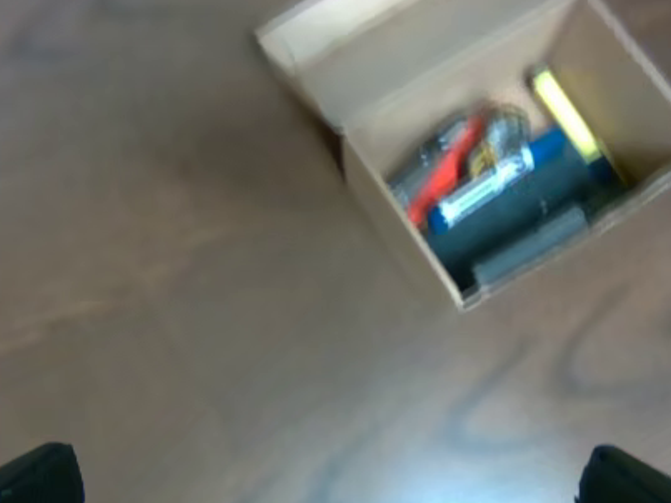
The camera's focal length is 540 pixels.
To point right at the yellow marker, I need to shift 17.4 centimetres right and 2.5 centimetres up.
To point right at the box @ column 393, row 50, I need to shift 5.0 centimetres right and 5.0 centimetres up.
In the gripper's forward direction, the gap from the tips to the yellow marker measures 38.3 centimetres.
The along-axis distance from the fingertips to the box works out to 36.2 centimetres.
